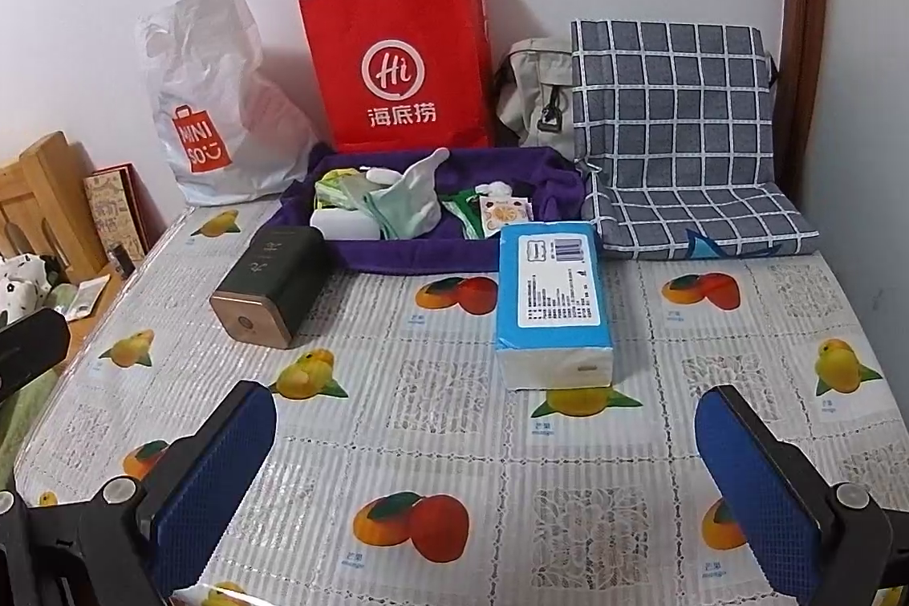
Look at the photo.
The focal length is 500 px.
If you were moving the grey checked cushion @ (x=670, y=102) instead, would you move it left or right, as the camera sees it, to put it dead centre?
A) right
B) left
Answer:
B
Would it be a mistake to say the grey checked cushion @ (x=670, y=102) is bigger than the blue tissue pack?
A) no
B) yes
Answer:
A
